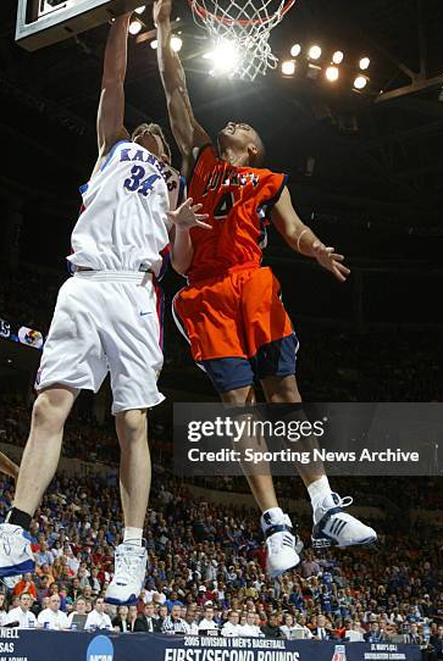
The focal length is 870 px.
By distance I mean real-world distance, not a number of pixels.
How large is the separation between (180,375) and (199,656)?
1561 centimetres

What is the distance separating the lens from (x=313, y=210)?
2725 cm

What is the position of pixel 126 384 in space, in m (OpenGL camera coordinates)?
(-0.45, -0.26, -4.18)

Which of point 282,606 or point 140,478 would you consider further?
point 282,606

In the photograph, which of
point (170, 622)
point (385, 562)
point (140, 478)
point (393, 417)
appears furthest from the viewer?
point (393, 417)

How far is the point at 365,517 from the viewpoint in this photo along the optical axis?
84.4ft

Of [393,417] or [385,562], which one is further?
[393,417]

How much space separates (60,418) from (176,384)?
74.1 ft

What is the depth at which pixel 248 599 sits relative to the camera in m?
15.8

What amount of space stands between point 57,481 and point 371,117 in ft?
34.4

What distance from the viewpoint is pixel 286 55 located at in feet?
49.1

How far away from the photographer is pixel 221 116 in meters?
20.9

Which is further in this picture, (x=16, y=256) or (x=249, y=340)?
(x=16, y=256)

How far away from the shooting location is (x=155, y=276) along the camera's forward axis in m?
4.53

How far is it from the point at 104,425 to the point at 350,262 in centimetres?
1021

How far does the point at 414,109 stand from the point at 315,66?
380 cm

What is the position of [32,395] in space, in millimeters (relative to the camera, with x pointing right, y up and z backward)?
(-5431, -1873, -25167)

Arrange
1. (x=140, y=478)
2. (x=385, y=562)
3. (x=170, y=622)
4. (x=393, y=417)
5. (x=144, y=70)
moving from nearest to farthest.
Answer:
(x=140, y=478), (x=170, y=622), (x=144, y=70), (x=385, y=562), (x=393, y=417)

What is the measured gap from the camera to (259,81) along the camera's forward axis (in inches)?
661

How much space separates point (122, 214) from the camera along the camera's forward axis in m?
4.43

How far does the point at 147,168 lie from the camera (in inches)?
181

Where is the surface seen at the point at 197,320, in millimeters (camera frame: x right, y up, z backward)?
(-129, 55, -4607)

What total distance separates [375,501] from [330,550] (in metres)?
4.83
